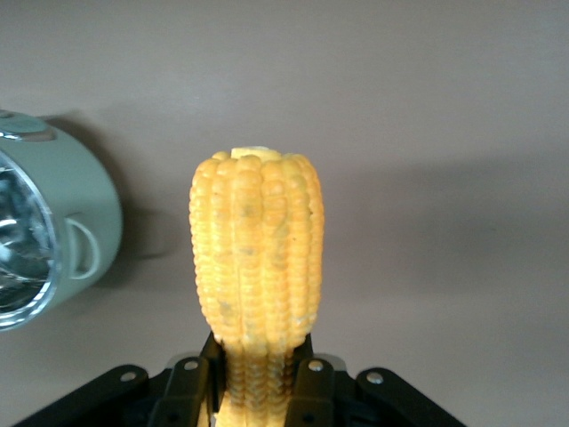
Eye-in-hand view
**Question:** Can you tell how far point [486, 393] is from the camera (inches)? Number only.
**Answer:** 19.6

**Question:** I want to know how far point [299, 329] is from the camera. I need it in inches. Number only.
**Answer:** 5.0

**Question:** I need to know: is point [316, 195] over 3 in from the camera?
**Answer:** Yes.

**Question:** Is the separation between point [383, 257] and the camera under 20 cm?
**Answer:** No.

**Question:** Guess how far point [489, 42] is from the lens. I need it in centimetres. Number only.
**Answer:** 38.5

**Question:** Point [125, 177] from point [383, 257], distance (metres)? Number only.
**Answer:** 0.371

